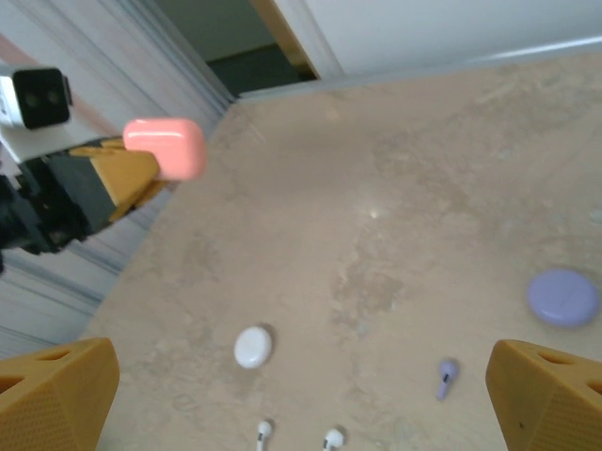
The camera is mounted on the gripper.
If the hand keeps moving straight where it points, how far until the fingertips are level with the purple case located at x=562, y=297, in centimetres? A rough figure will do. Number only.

17

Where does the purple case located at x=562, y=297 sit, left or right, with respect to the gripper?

right

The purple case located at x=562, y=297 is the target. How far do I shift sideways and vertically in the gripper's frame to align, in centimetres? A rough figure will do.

21 right and 11 down

